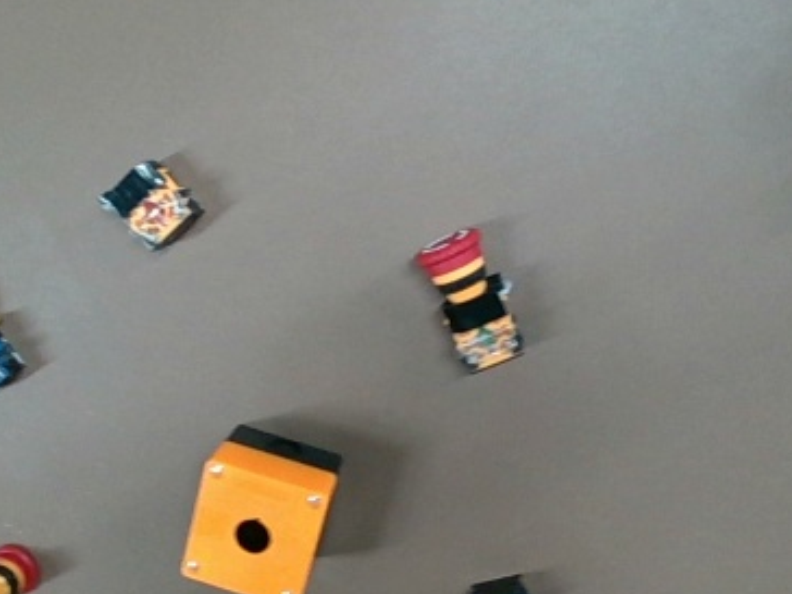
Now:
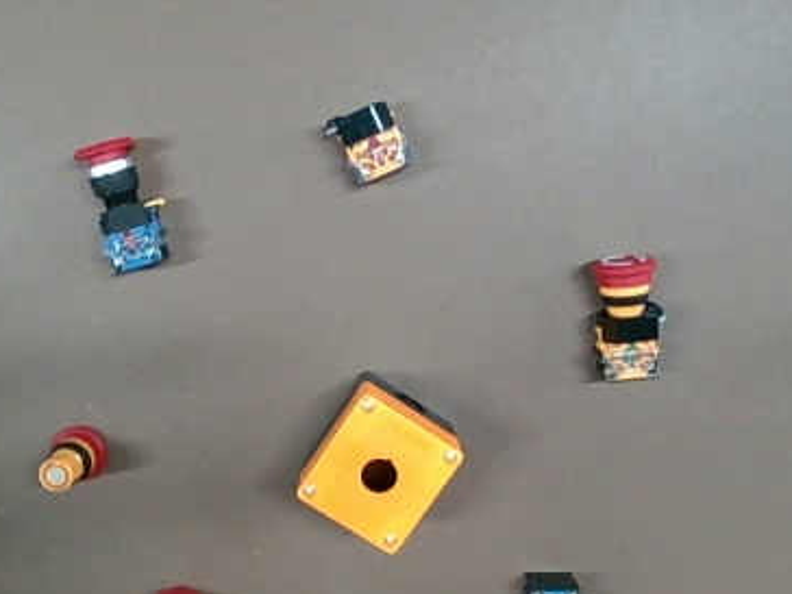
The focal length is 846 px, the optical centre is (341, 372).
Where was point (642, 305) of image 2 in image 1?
[482, 282]
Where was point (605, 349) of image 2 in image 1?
[458, 340]
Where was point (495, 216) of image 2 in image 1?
[307, 234]
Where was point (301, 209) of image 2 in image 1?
[121, 287]
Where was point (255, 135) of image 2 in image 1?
[55, 230]
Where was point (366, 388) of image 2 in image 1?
[220, 451]
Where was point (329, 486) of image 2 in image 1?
[209, 558]
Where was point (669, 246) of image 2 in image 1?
[500, 208]
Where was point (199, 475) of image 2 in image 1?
[123, 563]
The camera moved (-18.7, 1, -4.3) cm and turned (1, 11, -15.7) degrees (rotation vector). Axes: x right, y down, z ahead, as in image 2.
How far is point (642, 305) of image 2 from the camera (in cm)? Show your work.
In image 1: (482, 282)
Lens distortion: small
Corrected for the turn = (482, 282) rotated by (-1, -11, 15.7) degrees = (337, 317)
Shift in x = 337 - 642 = -305 px
Pixels from centre = 337 - 341 = -4 px
Depth = (focal length * move right - pixels from centre * move ahead) / shift = (846 * (-18.7) - (-4) * (-4.3)) / (-305) = (-15820.2 - 17.2) / (-305) = -15837.4 / (-305) = 51.9 cm
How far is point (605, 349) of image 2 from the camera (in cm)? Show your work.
In image 1: (458, 340)
Lens distortion: small
Corrected for the turn = (458, 340) rotated by (-1, -11, 15.7) degrees = (299, 365)
Shift in x = 299 - 605 = -306 px
Pixels from centre = 299 - 341 = -42 px
Depth = (focal length * move right - pixels from centre * move ahead) / shift = (846 * (-18.7) - (-42) * (-4.3)) / (-306) = (-15820.2 - 180.6) / (-306) = -16000.8 / (-306) = 52.3 cm
